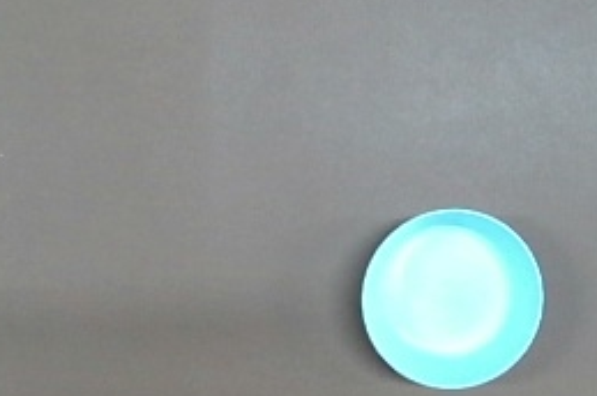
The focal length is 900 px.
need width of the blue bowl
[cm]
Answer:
The blue bowl is approximately 12.1 cm in width.
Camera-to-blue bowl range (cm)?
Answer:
Looking through the camera, the blue bowl is about 60.4 cm away.
